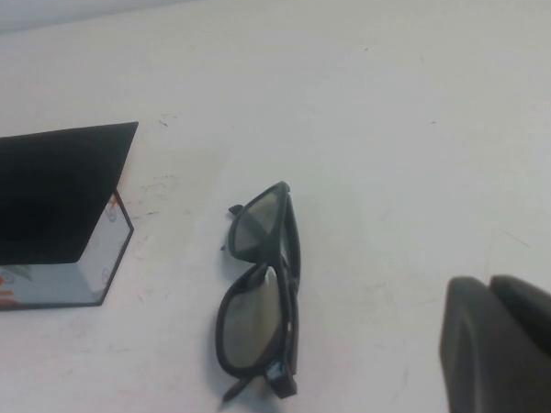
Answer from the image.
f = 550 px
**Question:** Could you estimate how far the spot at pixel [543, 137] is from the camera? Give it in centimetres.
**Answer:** 38.6

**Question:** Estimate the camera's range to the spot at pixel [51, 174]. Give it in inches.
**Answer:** 14.2

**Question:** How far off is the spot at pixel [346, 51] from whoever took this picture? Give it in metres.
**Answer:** 0.541

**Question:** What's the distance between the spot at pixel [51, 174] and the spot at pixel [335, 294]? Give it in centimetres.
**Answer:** 20.0

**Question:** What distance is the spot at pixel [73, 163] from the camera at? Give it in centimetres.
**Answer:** 36.6

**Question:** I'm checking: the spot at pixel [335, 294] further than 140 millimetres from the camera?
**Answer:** yes

